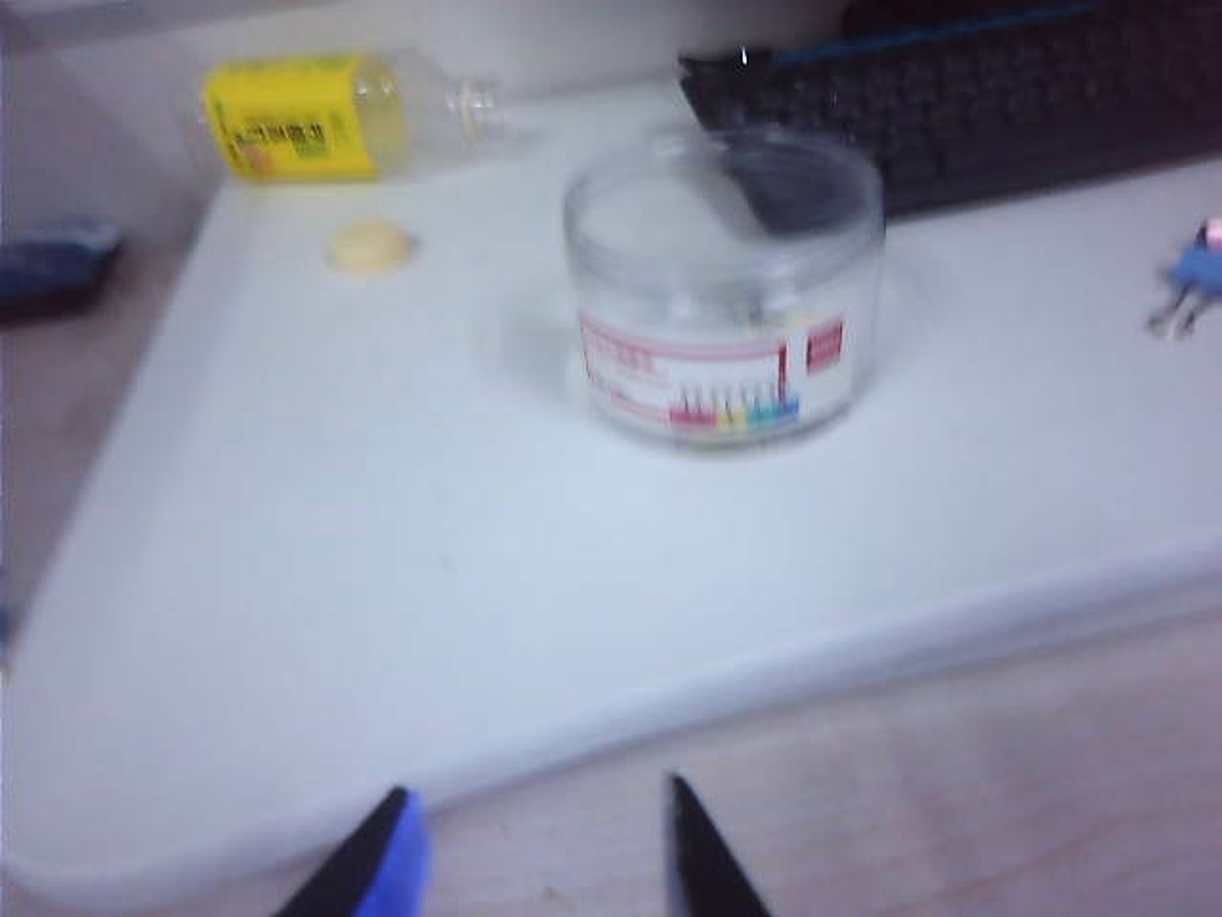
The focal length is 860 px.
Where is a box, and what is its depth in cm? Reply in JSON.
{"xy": [722, 289], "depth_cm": 23.9}
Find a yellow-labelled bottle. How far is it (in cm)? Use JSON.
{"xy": [325, 117], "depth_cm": 44.9}
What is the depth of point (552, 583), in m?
0.24
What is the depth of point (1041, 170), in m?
0.37
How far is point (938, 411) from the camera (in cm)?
28.2
